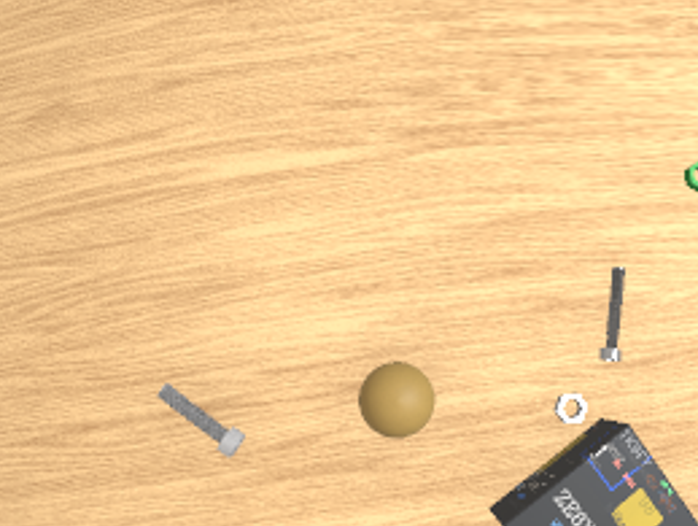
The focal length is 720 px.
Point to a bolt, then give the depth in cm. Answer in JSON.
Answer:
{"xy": [203, 422], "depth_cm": 38.0}

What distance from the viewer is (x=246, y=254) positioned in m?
0.405

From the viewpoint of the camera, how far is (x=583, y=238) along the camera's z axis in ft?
1.317

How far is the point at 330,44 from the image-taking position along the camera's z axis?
1.387ft

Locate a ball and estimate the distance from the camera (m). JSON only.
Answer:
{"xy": [397, 400], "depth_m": 0.351}

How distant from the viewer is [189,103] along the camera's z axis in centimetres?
42.0

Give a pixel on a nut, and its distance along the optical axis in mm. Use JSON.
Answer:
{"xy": [578, 414], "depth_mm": 381}

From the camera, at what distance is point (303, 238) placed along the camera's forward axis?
40.5 centimetres

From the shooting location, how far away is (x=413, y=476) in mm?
384

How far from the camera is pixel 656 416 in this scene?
1.262 ft
